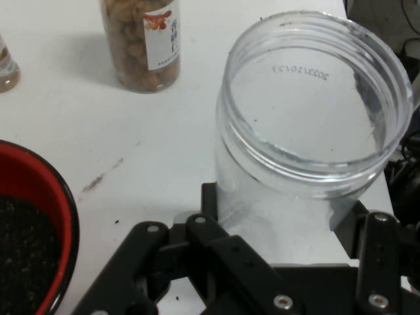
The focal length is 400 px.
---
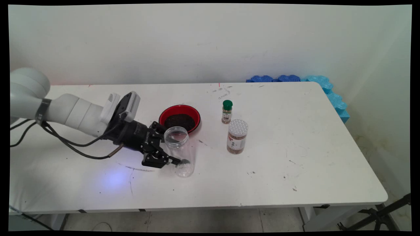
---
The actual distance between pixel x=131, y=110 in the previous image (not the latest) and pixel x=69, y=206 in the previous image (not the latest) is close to 139mm.
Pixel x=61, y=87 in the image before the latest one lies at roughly 368mm from the camera.
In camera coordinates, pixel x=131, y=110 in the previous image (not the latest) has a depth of 359mm.
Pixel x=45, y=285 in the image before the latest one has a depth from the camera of 251mm.
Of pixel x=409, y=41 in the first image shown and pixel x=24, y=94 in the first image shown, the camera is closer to pixel x=24, y=94 in the first image shown.
